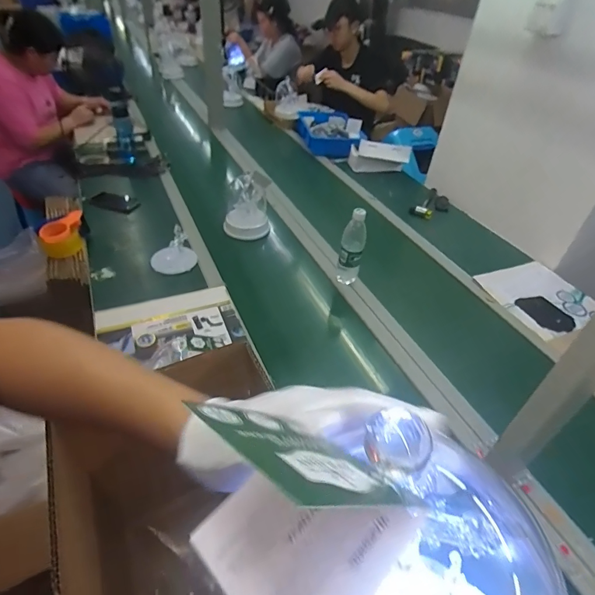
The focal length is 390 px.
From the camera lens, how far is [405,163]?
1793 millimetres

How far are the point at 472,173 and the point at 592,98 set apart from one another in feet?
1.47

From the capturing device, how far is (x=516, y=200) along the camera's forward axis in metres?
1.66

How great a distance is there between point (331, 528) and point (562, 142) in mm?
1828

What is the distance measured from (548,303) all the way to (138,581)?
1201mm

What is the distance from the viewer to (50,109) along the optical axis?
2.06 m

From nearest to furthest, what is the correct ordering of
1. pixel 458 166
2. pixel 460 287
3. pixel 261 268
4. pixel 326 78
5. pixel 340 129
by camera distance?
pixel 460 287
pixel 261 268
pixel 458 166
pixel 340 129
pixel 326 78

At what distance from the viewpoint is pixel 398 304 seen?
4.150 ft

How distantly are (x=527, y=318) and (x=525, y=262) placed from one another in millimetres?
302

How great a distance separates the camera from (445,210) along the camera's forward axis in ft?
5.01

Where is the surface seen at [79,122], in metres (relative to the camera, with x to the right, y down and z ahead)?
(-1.170, -0.939, 2.105)

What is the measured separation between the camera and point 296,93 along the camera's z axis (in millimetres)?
2293

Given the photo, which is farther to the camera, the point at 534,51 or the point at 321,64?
the point at 321,64

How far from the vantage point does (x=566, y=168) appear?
5.040ft

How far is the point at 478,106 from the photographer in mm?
1509

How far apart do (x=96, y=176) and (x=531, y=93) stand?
1.72 m

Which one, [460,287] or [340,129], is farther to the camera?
[340,129]

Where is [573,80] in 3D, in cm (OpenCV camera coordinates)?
(96.7, -76.1, 137.6)

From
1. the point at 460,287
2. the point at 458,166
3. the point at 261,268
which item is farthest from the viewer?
the point at 458,166

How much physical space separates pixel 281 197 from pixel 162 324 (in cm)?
58.8

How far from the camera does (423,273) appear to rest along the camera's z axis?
4.000 feet

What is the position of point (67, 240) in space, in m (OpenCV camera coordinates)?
(-0.664, -0.166, 1.137)
